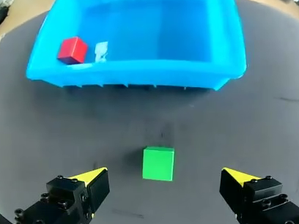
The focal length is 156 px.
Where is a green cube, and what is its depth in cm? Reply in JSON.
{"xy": [157, 163], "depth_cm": 14.3}
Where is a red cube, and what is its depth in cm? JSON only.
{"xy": [72, 49], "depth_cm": 15.5}
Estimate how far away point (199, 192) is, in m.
0.166
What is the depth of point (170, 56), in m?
0.181
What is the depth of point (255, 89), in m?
0.174
